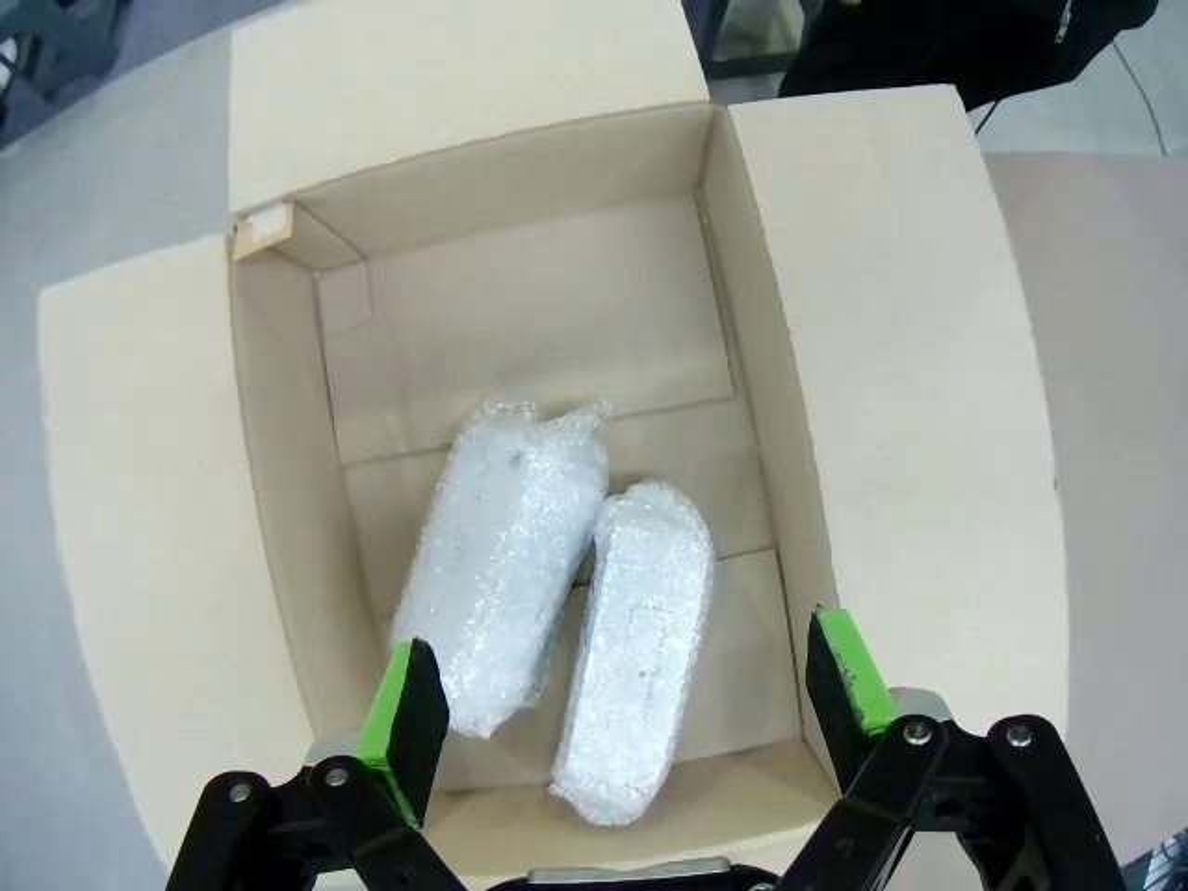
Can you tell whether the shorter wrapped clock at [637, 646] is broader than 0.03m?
Yes
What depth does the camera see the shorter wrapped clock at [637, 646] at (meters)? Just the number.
0.304
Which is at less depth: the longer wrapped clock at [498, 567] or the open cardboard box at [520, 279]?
longer wrapped clock
